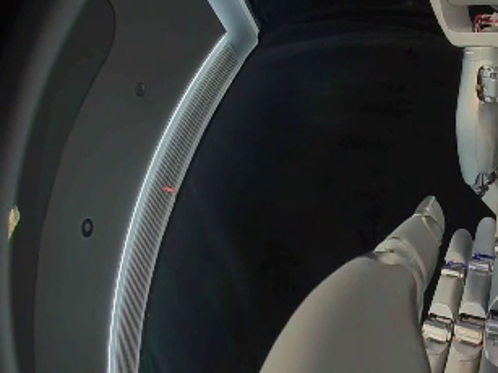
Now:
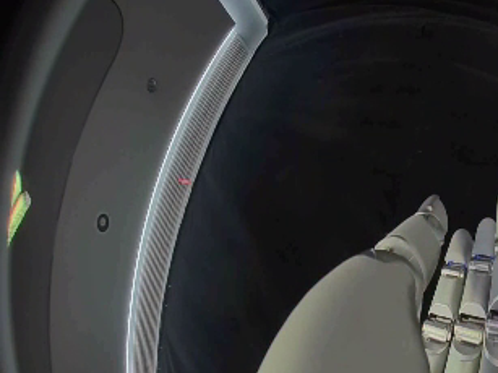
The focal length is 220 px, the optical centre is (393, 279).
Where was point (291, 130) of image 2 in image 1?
[277, 144]
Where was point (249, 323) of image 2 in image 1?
[230, 336]
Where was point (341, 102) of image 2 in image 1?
[327, 120]
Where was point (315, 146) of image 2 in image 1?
[300, 163]
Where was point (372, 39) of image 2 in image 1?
[360, 57]
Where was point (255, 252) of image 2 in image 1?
[238, 265]
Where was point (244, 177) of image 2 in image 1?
[229, 188]
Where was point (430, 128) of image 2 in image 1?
[413, 151]
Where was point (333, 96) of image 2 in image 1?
[319, 113]
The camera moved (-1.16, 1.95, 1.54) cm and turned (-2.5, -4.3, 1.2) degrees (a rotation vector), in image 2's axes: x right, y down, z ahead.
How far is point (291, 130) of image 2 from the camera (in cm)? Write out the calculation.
Match in image 1: (277, 144)
Lens distortion: too large to triangulate
Depth ≈ 74.4 cm
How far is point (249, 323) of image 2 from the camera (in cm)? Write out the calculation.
Match in image 1: (230, 336)
Lens distortion: too large to triangulate
Depth ≈ 66.8 cm
